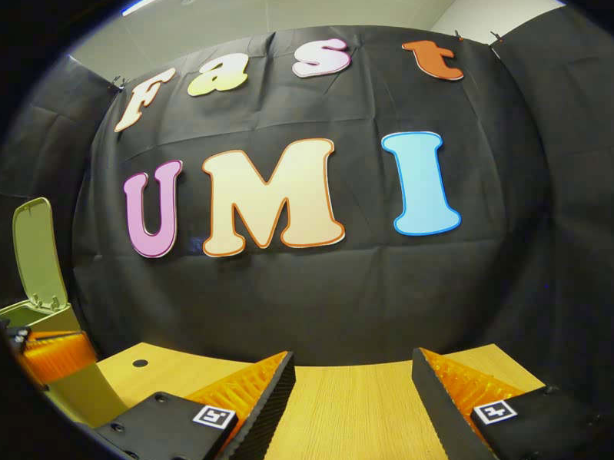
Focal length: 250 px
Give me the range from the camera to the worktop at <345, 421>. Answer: 31.6 centimeters
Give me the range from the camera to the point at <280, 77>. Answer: 60.0 centimeters
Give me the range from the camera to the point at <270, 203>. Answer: 56.5 centimeters
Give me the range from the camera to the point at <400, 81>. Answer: 53.9 centimeters
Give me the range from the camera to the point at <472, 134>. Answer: 50.0 centimeters
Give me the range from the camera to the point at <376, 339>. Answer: 51.5 centimeters
